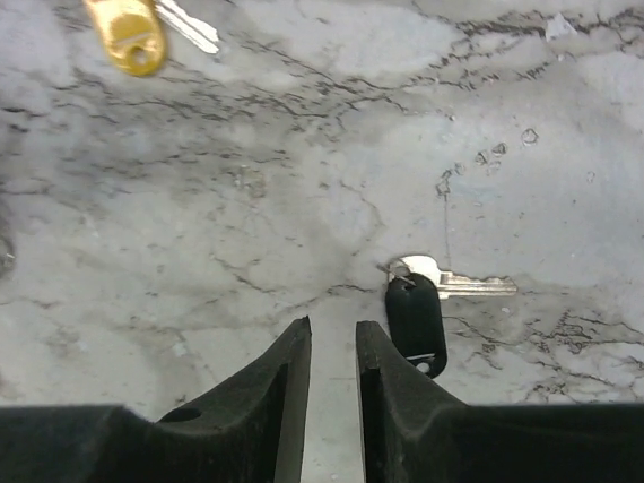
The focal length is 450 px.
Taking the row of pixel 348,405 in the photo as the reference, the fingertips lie above it.
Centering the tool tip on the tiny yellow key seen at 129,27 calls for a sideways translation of 2.8 in left.
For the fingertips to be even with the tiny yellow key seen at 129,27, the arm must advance 3.3 in.
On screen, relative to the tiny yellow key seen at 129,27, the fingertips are lower.
